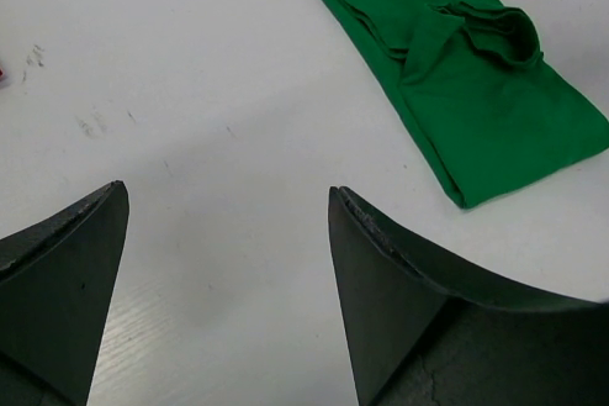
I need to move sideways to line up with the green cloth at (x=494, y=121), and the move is 25 cm right.
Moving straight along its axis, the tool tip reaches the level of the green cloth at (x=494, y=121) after 23 cm.
